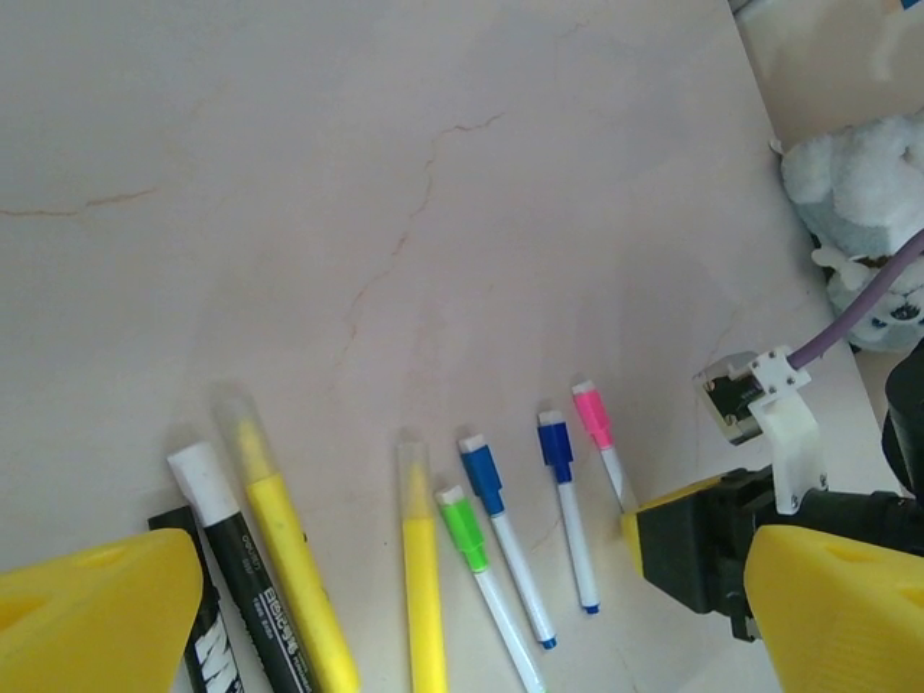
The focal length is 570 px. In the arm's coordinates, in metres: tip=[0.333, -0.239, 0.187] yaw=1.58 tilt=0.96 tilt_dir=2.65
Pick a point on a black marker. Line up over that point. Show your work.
Black marker: at (238, 578)
Spot straight below the gripper: (241, 557)
Offset right in the picture ≈ 0.000 m
Offset up in the picture ≈ -0.007 m
Picture right, in the arm's axes = (cos(yaw), sin(yaw)) = (cos(1.58), sin(1.58)) = (-0.009, 1.000)
Picture up, in the arm's axes = (-sin(yaw), cos(yaw)) = (-1.000, -0.009)
Move = offset right × picture right + offset up × picture up = 0.000 × (-0.009, 1.000) + (-0.007) × (-1.000, -0.009) = (0.007, 0.000) m
Target = tip + move = (0.333, -0.239) + (0.007, 0.000) = (0.340, -0.239) m
Distance to move = √(0.007² + 0.000²) = 0.007 m
Already lined up (within 0.02 m)? 0.007 < 0.02, so yes
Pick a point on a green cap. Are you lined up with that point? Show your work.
Green cap: at (464, 527)
Spot straight below the gripper: (241, 557)
Offset right in the picture ≈ 0.102 m
Offset up in the picture ≈ 0.013 m
Picture right, in the arm's axes = (cos(yaw), sin(yaw)) = (cos(1.58), sin(1.58)) = (-0.009, 1.000)
Picture up, in the arm's axes = (-sin(yaw), cos(yaw)) = (-1.000, -0.009)
Move = offset right × picture right + offset up × picture up = 0.102 × (-0.009, 1.000) + 0.013 × (-1.000, -0.009) = (-0.014, 0.102) m
Target = tip + move = (0.333, -0.239) + (-0.014, 0.102) = (0.319, -0.137) m
Distance to move = √((-0.014)² + 0.102²) = 0.103 m
Lined up (within 0.02 m)? 0.103 ≥ 0.02, so no
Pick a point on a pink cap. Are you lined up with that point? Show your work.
Pink cap: at (591, 415)
Spot straight below the gripper: (241, 557)
Offset right in the picture ≈ 0.197 m
Offset up in the picture ≈ 0.080 m
Picture right, in the arm's axes = (cos(yaw), sin(yaw)) = (cos(1.58), sin(1.58)) = (-0.009, 1.000)
Picture up, in the arm's axes = (-sin(yaw), cos(yaw)) = (-1.000, -0.009)
Move = offset right × picture right + offset up × picture up = 0.197 × (-0.009, 1.000) + 0.080 × (-1.000, -0.009) = (-0.082, 0.196) m
Target = tip + move = (0.333, -0.239) + (-0.082, 0.196) = (0.251, -0.043) m
Distance to move = √((-0.082)² + 0.196²) = 0.212 m
Lined up (within 0.02 m)? 0.212 ≥ 0.02, so no
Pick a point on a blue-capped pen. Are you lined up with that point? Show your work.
Blue-capped pen: at (558, 443)
Spot straight below the gripper: (241, 557)
Offset right in the picture ≈ 0.166 m
Offset up in the picture ≈ 0.059 m
Picture right, in the arm's axes = (cos(yaw), sin(yaw)) = (cos(1.58), sin(1.58)) = (-0.009, 1.000)
Picture up, in the arm's axes = (-sin(yaw), cos(yaw)) = (-1.000, -0.009)
Move = offset right × picture right + offset up × picture up = 0.166 × (-0.009, 1.000) + 0.059 × (-1.000, -0.009) = (-0.060, 0.165) m
Target = tip + move = (0.333, -0.239) + (-0.060, 0.165) = (0.273, -0.074) m
Distance to move = √((-0.060)² + 0.165²) = 0.176 m
Lined up (within 0.02 m)? 0.176 ≥ 0.02, so no
